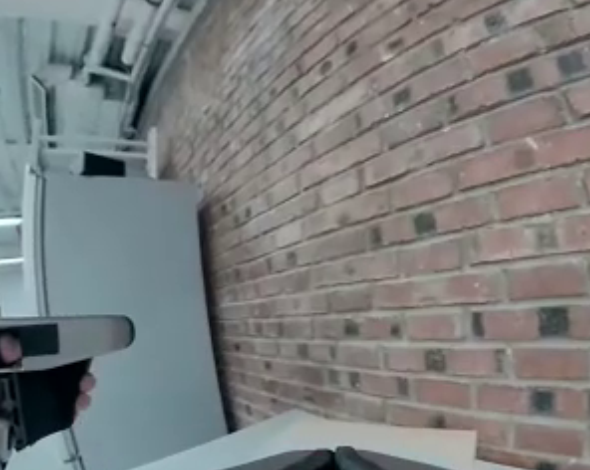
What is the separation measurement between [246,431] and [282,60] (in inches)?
40.16

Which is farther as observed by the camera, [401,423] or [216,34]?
[216,34]

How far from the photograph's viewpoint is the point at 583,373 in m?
0.274

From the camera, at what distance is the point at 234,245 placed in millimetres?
1043

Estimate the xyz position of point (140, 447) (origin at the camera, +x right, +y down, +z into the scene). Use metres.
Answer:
(-0.527, 0.658, 0.779)

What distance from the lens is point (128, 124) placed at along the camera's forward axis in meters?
2.442

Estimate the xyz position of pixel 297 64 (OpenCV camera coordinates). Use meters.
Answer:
(0.001, -0.469, 0.804)

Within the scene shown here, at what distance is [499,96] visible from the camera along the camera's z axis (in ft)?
1.325

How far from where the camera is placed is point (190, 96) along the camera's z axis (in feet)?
4.850

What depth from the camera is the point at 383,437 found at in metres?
0.412

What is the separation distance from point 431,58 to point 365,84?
15.2 centimetres

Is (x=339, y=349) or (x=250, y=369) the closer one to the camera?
(x=339, y=349)

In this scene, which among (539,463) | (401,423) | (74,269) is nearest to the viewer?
(539,463)

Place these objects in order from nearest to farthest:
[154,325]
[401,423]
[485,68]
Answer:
[485,68], [401,423], [154,325]

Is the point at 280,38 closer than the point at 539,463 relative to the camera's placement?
No

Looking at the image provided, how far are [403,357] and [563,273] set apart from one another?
0.314 metres

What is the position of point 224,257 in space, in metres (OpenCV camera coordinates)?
(-0.260, 0.080, 1.102)

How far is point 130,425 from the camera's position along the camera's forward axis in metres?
0.784

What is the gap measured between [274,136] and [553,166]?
0.698m

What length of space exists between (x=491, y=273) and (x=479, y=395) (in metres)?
0.204

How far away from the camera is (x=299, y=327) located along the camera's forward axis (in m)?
0.753

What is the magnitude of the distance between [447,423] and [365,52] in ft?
2.523

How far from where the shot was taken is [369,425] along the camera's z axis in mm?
467
